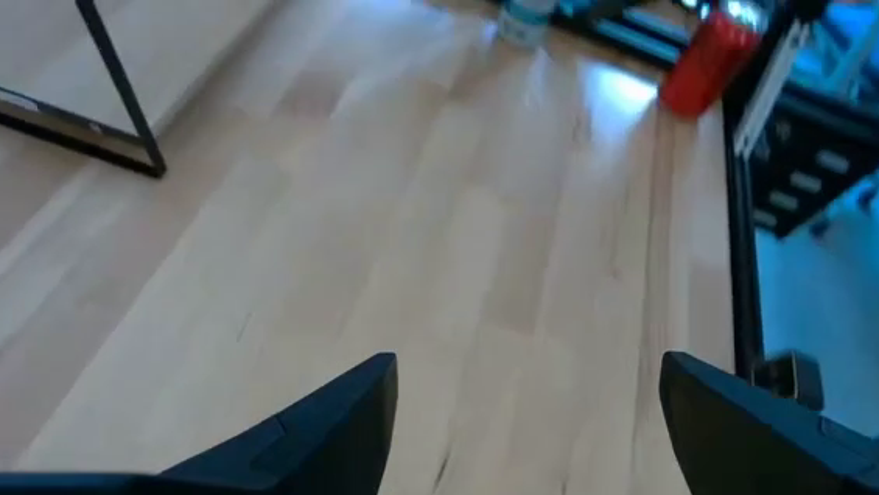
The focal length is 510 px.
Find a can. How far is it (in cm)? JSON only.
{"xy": [719, 52], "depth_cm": 52.8}
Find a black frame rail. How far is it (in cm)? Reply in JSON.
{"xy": [125, 148], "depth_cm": 37.7}
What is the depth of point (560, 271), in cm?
44.9
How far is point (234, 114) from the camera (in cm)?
44.4
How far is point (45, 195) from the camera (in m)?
0.365
